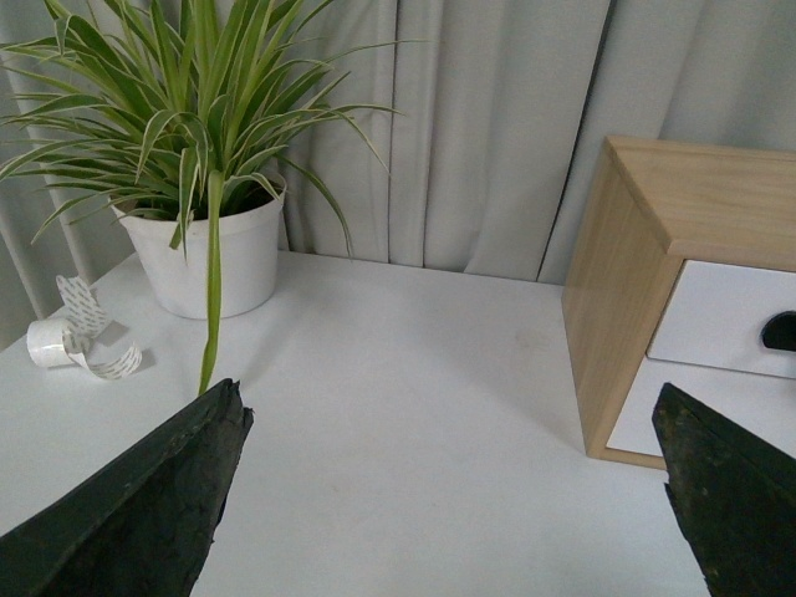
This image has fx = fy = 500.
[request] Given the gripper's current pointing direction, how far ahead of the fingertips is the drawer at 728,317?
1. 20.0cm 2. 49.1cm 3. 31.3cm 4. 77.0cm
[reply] 1
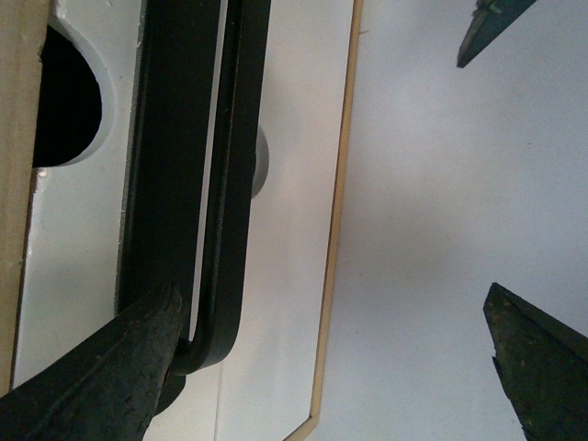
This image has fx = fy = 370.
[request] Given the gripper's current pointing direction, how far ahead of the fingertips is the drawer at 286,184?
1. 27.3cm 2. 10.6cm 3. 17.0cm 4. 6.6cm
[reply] 2
